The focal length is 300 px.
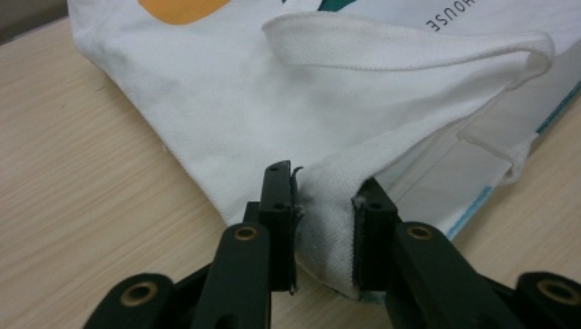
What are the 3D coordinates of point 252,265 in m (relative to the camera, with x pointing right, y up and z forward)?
(-0.008, -0.020, 0.060)

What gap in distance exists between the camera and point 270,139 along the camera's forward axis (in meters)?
0.165

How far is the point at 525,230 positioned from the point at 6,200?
0.954 ft

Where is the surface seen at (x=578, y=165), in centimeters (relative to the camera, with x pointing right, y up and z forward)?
(13.9, 0.0, 14.3)

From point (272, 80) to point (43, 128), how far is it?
0.193 m

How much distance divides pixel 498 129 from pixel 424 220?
73 mm

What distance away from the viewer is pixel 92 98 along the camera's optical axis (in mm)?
249

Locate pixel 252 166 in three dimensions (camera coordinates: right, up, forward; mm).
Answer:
(-20, -1, 157)

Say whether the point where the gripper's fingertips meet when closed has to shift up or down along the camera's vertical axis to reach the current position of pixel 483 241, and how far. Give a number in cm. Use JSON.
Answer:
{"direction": "down", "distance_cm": 2.6}

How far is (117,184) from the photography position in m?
0.184

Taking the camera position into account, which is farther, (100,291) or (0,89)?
(0,89)

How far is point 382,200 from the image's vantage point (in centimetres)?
8.0

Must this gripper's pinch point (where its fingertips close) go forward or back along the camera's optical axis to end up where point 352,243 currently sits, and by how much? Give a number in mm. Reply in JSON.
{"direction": "back", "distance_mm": 32}

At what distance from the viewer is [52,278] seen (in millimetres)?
150

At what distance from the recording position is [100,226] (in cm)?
16.5

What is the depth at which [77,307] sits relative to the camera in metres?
0.138

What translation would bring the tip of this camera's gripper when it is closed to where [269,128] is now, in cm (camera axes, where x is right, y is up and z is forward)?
(-2.2, 2.8, 5.5)

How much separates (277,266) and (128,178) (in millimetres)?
146

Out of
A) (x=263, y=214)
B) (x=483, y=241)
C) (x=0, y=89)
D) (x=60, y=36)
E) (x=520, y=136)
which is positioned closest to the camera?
(x=263, y=214)

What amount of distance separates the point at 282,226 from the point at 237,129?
10.4cm

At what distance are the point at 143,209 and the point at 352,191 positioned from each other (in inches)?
5.20

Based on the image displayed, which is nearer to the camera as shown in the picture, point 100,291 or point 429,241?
point 429,241

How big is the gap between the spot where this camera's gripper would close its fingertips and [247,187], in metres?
0.045

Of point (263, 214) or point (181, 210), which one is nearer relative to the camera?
point (263, 214)

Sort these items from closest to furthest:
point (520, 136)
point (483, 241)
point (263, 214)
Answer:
1. point (263, 214)
2. point (483, 241)
3. point (520, 136)

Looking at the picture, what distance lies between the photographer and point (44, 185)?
19.3cm

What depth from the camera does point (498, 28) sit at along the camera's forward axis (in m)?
0.176
